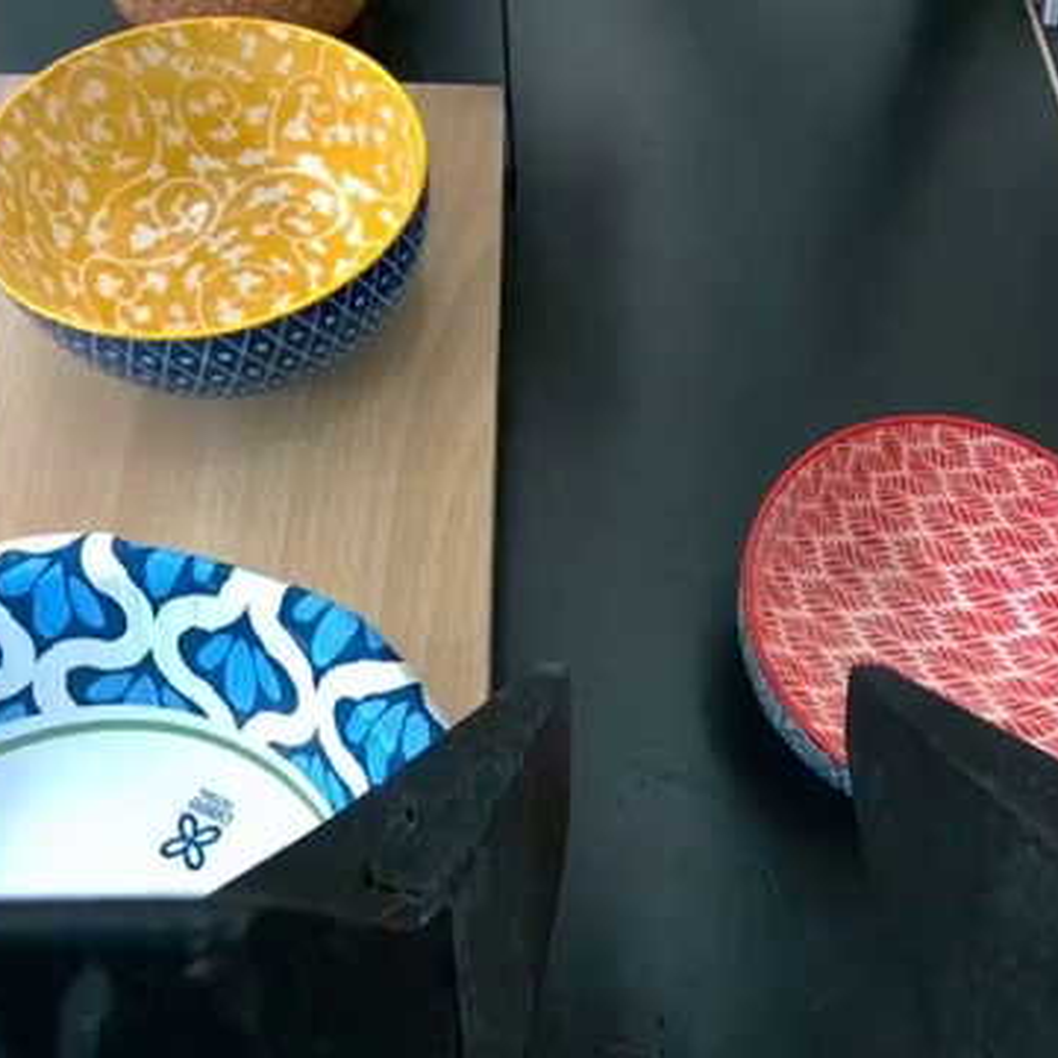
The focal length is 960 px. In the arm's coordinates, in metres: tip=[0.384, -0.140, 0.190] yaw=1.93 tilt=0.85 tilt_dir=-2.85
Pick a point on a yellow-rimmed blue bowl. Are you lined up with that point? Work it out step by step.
Yellow-rimmed blue bowl: at (195, 174)
Going straight down, the gripper lands at: (609, 918)
Gap right in the image ≈ -0.138 m
Gap up in the image ≈ 0.209 m
Image right, in the arm's axes = (cos(yaw), sin(yaw)) = (cos(1.93), sin(1.93)) = (-0.352, 0.936)
Image up, in the arm's axes = (-sin(yaw), cos(yaw)) = (-0.936, -0.352)
Move = gap right × image right + gap up × image up = -0.138 × (-0.352, 0.936) + 0.209 × (-0.936, -0.352) = (-0.147, -0.203) m
New position = tip + move = (0.384, -0.140) + (-0.147, -0.203) = (0.237, -0.343) m
Distance to move = √((-0.147)² + (-0.203)²) = 0.251 m
Lined up (within 0.02 m)? 0.251 ≥ 0.02, so no
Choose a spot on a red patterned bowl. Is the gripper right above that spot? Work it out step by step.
Red patterned bowl: at (947, 562)
Going straight down, the gripper lands at: (609, 918)
Gap right in the image ≈ 0.109 m
Gap up in the image ≈ 0.110 m
Image right, in the arm's axes = (cos(yaw), sin(yaw)) = (cos(1.93), sin(1.93)) = (-0.352, 0.936)
Image up, in the arm's axes = (-sin(yaw), cos(yaw)) = (-0.936, -0.352)
Move = gap right × image right + gap up × image up = 0.109 × (-0.352, 0.936) + 0.110 × (-0.936, -0.352) = (-0.141, 0.063) m
New position = tip + move = (0.384, -0.140) + (-0.141, 0.063) = (0.243, -0.077) m
Distance to move = √((-0.141)² + 0.063²) = 0.154 m
Lined up (within 0.02 m)? 0.154 ≥ 0.02, so no
